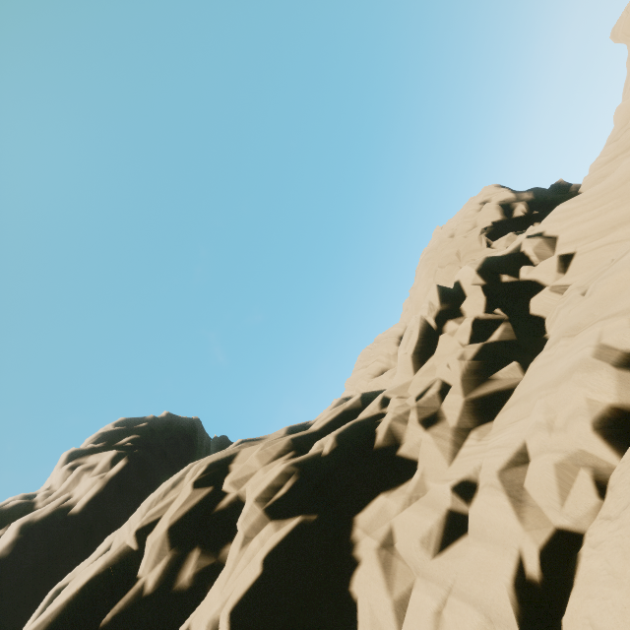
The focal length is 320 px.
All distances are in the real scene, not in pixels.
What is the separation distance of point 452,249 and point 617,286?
13040mm

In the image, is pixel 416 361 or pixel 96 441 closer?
pixel 416 361

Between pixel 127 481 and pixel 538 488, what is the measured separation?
106 feet

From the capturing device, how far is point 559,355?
27.6ft

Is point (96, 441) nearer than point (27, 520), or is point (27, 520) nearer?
point (27, 520)

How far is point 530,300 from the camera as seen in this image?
12953 mm

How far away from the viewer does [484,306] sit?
13.3 m

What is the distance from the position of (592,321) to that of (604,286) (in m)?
1.19

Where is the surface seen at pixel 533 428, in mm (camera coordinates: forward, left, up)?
(7402, -5124, -2672)

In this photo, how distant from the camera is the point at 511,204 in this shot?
21938 millimetres

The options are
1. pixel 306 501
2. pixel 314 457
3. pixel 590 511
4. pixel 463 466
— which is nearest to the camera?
pixel 590 511

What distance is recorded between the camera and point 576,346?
789 cm

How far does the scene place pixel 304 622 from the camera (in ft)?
25.2

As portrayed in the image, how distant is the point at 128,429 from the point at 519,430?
4466cm

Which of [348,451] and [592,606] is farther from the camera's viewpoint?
[348,451]

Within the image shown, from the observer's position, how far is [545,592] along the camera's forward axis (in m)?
5.43

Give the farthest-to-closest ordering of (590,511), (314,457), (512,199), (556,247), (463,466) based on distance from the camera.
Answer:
(512,199) → (556,247) → (314,457) → (463,466) → (590,511)

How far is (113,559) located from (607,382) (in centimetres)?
1608

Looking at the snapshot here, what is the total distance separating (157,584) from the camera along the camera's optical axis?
10.1m

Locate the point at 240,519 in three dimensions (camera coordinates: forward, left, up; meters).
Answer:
(9.92, 2.34, -6.43)

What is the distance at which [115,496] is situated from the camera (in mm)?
26641

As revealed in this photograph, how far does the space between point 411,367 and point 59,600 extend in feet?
49.0

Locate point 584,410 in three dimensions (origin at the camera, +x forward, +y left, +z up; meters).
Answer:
(6.55, -5.60, -2.00)
